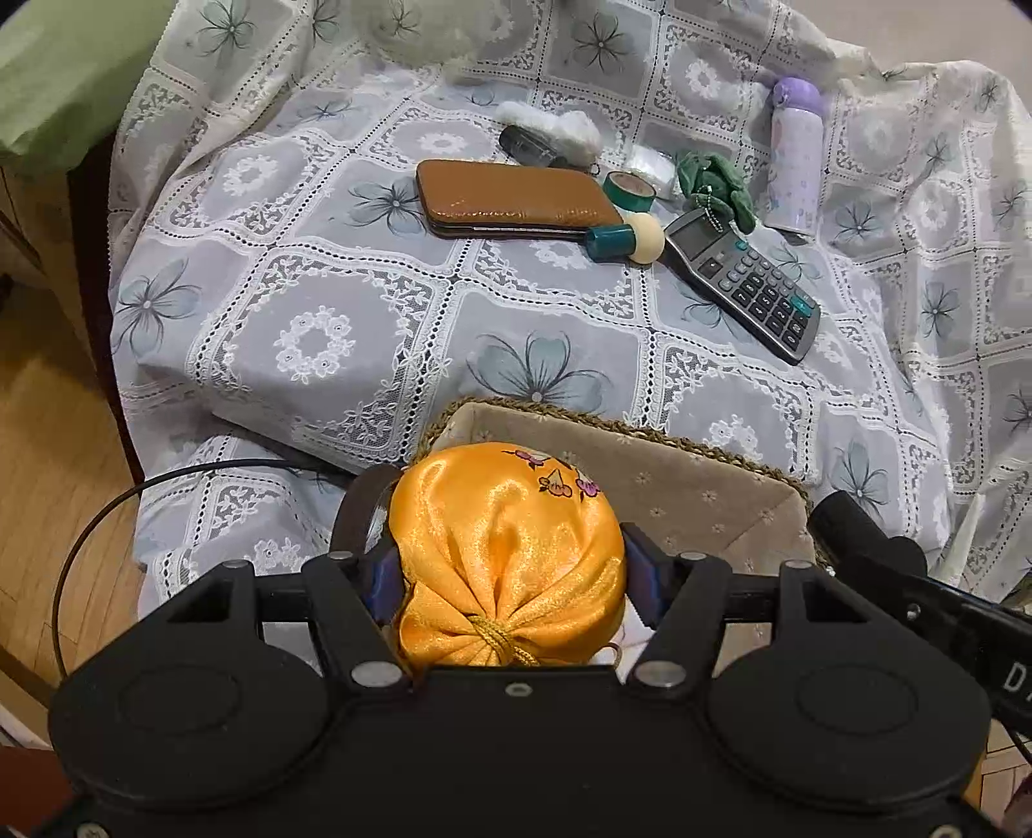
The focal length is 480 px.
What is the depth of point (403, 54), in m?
0.435
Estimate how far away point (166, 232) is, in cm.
24.5
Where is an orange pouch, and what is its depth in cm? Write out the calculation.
Pixel: (507, 555)
Edge pixels: (400, 558), (624, 550)
Apparent size = √((624 − 400)² + (558 − 550)²) = 224 px
Actual size ≈ 5.6 cm
Depth = focal length × actual size ÷ apparent size = 480 × 5.6 ÷ 224 = 12.0 cm
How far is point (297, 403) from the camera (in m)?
0.222
